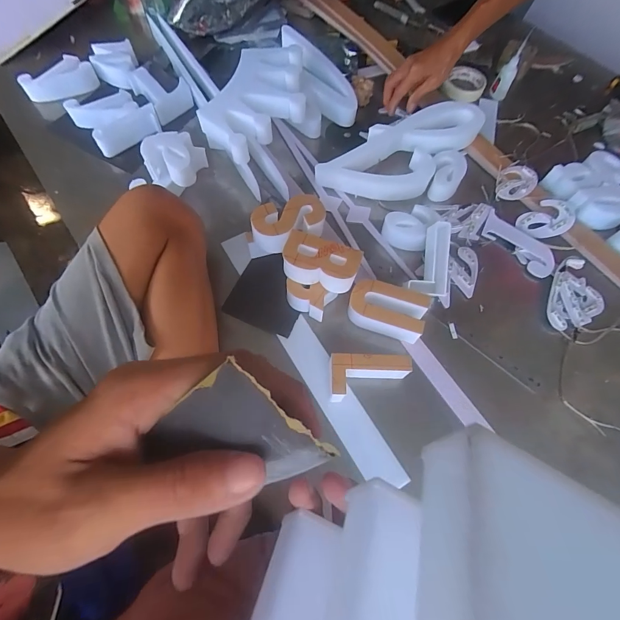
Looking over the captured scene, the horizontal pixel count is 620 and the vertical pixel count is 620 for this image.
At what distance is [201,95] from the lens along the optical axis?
751 millimetres

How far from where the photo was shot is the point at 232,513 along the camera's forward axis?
15.2 centimetres

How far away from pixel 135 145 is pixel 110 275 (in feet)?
1.208

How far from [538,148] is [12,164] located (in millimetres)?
2170

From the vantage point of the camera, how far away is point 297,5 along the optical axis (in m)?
0.911

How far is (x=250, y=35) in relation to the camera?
864 millimetres

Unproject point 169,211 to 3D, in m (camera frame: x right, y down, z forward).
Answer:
(-0.193, -0.136, 0.484)

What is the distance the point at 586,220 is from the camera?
631mm

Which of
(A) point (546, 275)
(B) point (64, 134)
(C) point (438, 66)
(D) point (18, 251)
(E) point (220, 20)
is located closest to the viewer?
(A) point (546, 275)

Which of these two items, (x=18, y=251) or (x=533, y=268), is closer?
(x=533, y=268)

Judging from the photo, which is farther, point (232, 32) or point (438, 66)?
point (232, 32)

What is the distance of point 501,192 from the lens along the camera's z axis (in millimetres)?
651

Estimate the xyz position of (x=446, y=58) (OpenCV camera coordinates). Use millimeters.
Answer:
(248, -456, 638)

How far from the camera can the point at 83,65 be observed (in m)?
0.762

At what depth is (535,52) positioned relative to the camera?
79.2cm

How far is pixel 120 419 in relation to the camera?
0.123m

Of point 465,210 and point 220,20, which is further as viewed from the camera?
point 220,20

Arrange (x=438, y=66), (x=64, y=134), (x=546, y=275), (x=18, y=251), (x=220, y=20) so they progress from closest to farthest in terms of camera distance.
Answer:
(x=546, y=275)
(x=438, y=66)
(x=64, y=134)
(x=220, y=20)
(x=18, y=251)

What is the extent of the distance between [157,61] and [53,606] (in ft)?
3.307

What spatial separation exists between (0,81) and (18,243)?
977 millimetres

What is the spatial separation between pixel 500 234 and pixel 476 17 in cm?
38.6

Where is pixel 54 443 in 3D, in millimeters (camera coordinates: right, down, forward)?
(-88, 46, 121)

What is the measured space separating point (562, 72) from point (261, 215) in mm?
877
